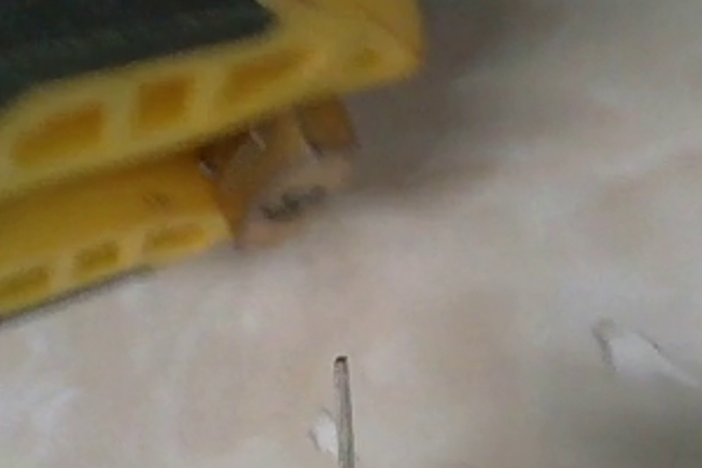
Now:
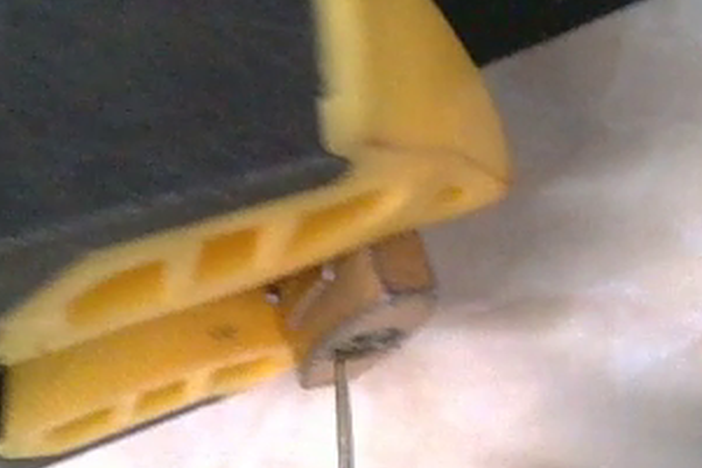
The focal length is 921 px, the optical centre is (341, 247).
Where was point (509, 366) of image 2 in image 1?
[430, 232]
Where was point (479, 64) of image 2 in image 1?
out of view
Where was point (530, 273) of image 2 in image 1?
[450, 145]
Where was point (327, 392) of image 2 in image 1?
[259, 274]
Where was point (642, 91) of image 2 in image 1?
out of view
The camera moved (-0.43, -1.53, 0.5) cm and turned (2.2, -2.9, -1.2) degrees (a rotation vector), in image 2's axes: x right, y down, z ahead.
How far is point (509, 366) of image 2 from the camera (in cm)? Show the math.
Match in image 1: (430, 232)
Lens distortion: small
With the camera's turn undone = (430, 232) rotated by (-2.2, 2.9, 1.2) degrees = (477, 270)
Shift in y = 270 − 366 = -96 px
Pixels from centre = 270 − 247 = 23 px
Depth = (focal length × move down − pixels from centre × move ahead) / shift = (921 × (-1.53) − 23 × 0.5) / (-96) = (-1409.13 − 11.5) / (-96) = -1420.63 / (-96) = 14.8 cm
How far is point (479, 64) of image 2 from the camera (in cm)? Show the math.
Match in image 1: out of view, so can't triangulate
Depth by eye ≈ 17.7 cm
